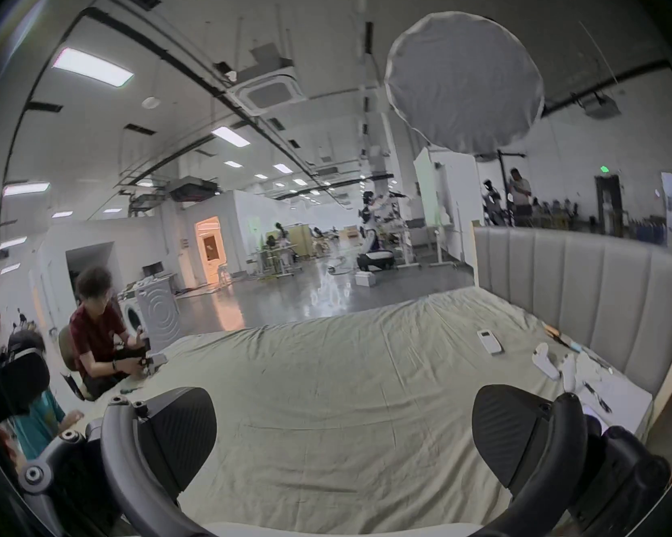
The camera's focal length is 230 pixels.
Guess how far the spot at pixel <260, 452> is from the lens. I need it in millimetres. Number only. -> 411
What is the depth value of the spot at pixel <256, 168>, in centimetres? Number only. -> 751.4
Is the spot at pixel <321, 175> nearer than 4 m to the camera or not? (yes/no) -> No.
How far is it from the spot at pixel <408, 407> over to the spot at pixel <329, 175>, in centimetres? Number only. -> 812.3
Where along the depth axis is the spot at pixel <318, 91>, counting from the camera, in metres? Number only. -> 5.399
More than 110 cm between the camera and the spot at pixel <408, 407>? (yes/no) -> No.
